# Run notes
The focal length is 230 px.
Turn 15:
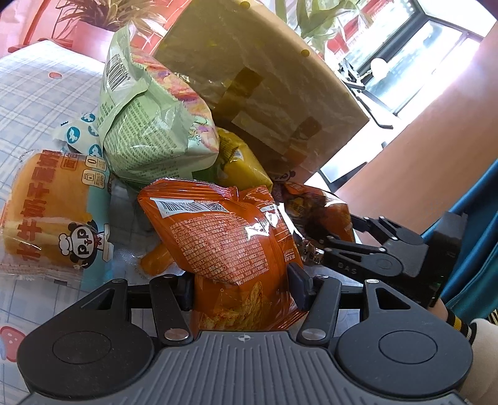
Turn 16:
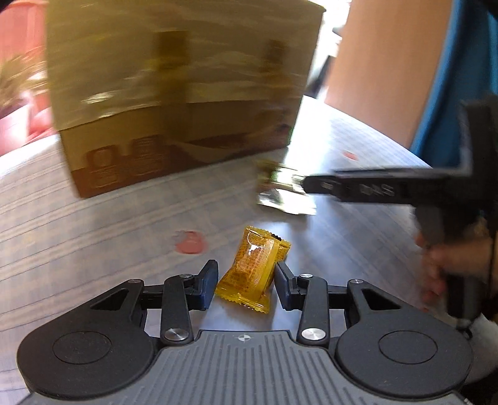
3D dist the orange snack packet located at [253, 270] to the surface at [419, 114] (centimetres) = 56.2
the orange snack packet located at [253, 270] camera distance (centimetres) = 15.0
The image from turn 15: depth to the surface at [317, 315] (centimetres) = 7.0
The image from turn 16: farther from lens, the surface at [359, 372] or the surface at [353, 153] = surface at [353, 153]
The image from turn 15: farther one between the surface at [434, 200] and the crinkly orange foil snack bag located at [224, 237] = surface at [434, 200]
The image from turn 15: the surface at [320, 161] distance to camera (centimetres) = 34.7
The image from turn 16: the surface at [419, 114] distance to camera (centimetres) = 40.9
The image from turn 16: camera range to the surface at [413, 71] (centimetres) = 37.0
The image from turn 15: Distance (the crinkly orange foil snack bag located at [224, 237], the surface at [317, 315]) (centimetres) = 5.7
